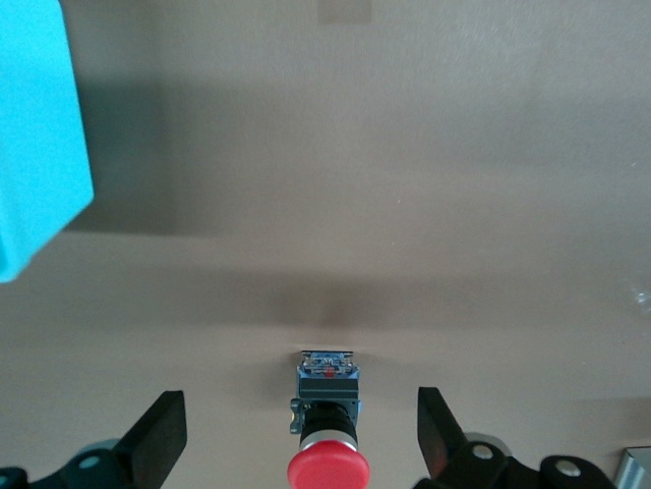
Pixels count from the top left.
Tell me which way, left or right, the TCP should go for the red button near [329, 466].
Right.
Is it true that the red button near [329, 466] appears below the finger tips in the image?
Yes.
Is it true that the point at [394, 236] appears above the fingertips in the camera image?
Yes.
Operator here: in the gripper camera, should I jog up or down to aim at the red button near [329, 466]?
Down.
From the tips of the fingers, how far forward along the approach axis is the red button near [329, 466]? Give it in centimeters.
1.0 cm.
